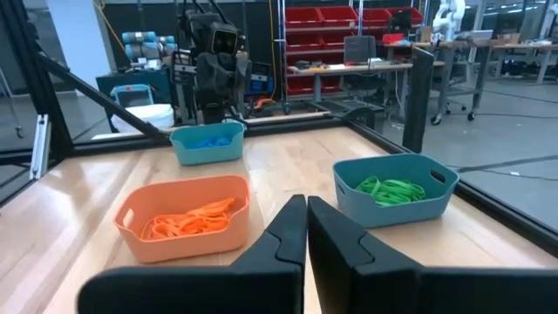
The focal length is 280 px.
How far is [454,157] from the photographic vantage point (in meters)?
2.521

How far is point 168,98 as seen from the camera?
8.534 feet

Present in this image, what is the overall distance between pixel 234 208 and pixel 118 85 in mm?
2575

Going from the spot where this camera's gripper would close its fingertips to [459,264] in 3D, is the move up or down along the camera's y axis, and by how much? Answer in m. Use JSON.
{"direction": "down", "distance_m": 0.096}

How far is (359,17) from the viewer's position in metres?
3.453

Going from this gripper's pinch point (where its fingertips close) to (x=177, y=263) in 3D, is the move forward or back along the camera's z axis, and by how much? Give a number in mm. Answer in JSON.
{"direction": "forward", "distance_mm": 218}

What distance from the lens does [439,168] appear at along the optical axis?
40.1 cm

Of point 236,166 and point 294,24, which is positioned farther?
point 294,24

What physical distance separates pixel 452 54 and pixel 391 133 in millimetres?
1231

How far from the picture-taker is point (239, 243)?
0.336 meters

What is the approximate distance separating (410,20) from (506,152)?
1.993 metres

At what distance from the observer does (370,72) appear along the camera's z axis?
3.378 metres

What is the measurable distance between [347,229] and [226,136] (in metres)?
0.604

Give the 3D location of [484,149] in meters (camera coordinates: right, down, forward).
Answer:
(1.922, -0.087, 2.655)

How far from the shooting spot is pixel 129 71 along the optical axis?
98.15 inches

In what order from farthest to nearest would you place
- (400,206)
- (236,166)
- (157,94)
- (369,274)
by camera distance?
(157,94), (236,166), (400,206), (369,274)

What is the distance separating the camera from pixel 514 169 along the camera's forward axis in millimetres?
2249

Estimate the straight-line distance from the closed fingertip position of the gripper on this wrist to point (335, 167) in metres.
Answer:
0.313

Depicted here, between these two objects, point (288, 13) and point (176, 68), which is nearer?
point (176, 68)

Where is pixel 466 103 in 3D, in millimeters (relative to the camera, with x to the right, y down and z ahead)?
(2563, -764, 3876)

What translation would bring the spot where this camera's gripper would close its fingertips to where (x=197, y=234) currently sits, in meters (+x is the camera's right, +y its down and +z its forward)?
(-0.103, 0.065, 0.205)

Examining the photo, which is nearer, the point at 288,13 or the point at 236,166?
the point at 236,166

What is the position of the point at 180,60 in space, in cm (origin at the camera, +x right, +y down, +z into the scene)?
(-17.4, -16.9, 48.8)

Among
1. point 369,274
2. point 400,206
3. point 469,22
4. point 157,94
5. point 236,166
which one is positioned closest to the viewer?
point 369,274

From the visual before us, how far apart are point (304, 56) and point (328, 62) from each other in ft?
1.035

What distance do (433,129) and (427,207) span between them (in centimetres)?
333.8

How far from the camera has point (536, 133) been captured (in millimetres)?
2946
